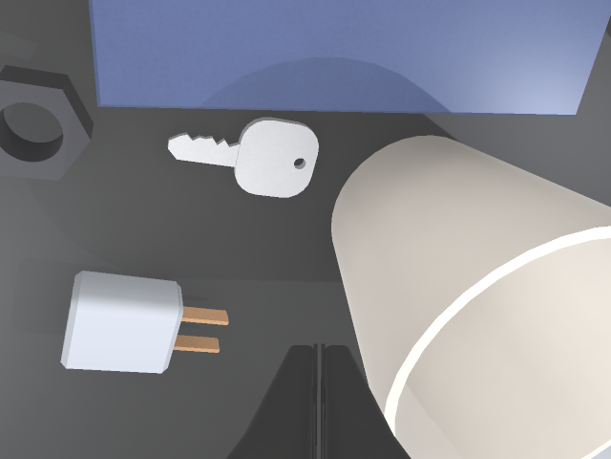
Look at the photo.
From where this photo was taken, how far away is the cup seen at [528, 332], in millimetres? 189
Give the depth of the charger seen at [130, 323] relative to the camera. Use millimetres. 179
Q: distance between point [171, 310] and point [216, 99], in millimetres? 77
Compute the depth of the key seen at [258, 155] in camera coordinates. Use millimetres. 177
How far away from the viewer does the nut seen at [21, 150] sit, in millimetres? 154
So how far away from us is point [244, 329] in this picture, in millimetres? 216
Work out how far point [22, 303] is from the camera's viewpoint. Use millimetres. 186
